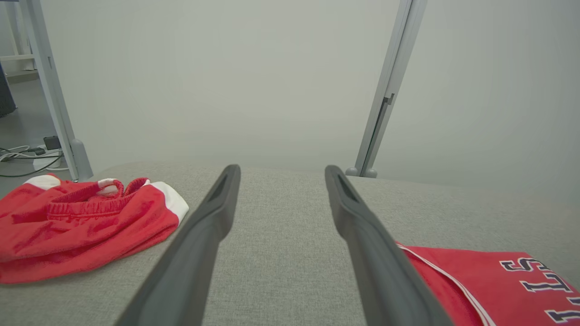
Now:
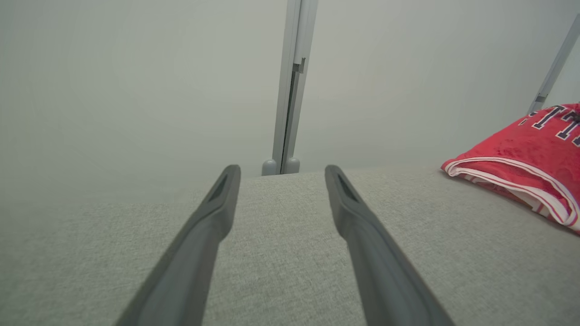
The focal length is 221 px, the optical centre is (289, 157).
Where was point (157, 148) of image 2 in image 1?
[279, 146]
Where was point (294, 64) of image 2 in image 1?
[384, 98]
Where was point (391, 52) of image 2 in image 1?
[473, 92]
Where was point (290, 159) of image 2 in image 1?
[369, 170]
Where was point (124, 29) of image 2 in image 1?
[278, 73]
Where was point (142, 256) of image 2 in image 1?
[301, 196]
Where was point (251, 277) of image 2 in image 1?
hidden
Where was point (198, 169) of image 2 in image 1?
[301, 165]
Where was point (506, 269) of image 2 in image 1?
[506, 253]
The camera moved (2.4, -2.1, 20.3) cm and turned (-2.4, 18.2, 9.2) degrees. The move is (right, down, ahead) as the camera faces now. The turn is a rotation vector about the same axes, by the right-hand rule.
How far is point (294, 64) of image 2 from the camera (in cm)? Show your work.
In image 1: (384, 98)
Lens distortion: small
With the camera's turn undone = (384, 98) rotated by (2.4, -18.2, -9.2) degrees = (299, 84)
Shift in y = 84 - 64 = 20 px
Pixels from centre = 84 - 157 = -73 px
Depth = (focal length * move down - pixels from centre * move ahead) / shift = (221 * (-2.1) - (-73) * 20.3) / 20 = (-464.1 - (-1481.9)) / 20 = 1017.8 / 20 = 50.9 cm
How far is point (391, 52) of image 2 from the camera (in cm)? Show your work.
In image 1: (473, 92)
Lens distortion: too large to triangulate
Estimated depth ≈ 56.7 cm
